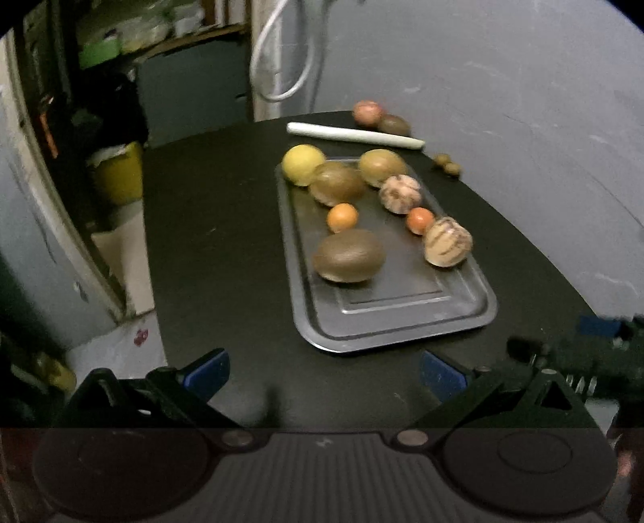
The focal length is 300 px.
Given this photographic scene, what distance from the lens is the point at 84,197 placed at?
1.108 meters

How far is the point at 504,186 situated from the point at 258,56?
593mm

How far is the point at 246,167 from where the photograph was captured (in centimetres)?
43.1

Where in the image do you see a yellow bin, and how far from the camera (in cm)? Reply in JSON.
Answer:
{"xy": [119, 172], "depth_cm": 130.4}

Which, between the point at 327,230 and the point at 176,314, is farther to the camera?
the point at 327,230

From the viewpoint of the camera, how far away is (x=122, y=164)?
128.0 centimetres

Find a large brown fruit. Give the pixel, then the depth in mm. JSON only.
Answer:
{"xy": [347, 255], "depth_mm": 270}

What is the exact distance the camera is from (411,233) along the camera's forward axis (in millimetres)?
358

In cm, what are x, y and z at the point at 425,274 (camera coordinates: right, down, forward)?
(11.1, -0.7, 31.9)

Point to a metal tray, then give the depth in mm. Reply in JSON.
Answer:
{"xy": [402, 322], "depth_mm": 278}

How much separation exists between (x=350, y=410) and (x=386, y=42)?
638 mm

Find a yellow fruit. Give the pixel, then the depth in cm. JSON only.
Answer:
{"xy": [302, 163], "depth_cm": 36.5}

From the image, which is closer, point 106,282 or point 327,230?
point 327,230

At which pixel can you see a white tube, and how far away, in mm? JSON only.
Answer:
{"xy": [354, 134], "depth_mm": 492}

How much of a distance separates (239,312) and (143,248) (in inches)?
52.51

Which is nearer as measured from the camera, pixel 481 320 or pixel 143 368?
pixel 481 320

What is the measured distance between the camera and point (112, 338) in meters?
1.015

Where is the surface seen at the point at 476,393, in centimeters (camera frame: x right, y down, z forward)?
(4.7, 3.5, 8.0)

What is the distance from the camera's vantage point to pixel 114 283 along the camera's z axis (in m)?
1.026

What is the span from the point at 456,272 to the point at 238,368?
255mm

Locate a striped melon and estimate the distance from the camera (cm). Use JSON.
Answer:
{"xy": [447, 241], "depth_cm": 29.4}

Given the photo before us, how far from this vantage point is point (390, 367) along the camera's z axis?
0.815 ft

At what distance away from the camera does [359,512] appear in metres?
0.038
